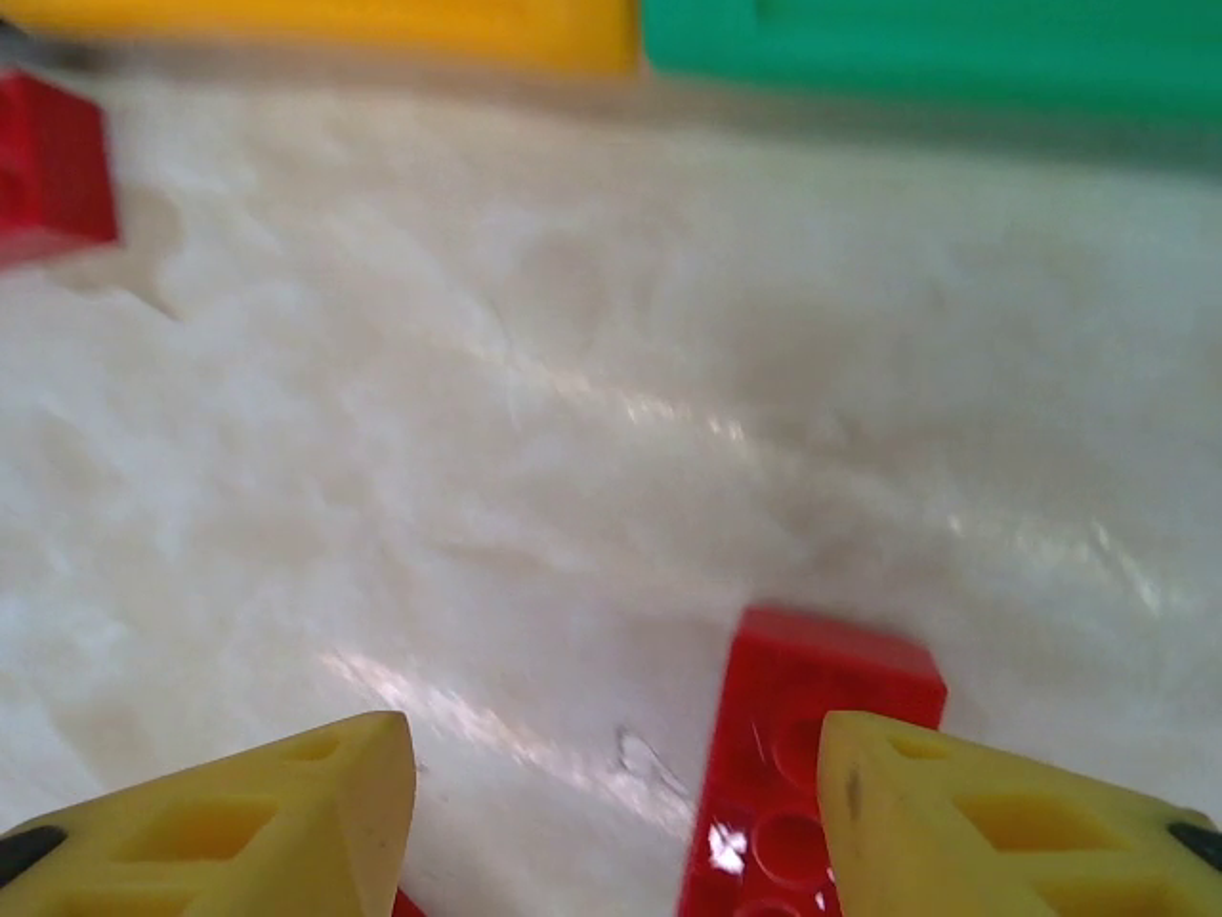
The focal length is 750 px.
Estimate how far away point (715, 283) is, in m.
0.135
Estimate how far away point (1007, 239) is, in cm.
12.3
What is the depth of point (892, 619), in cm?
13.1
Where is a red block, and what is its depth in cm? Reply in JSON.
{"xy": [58, 195], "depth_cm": 15.4}
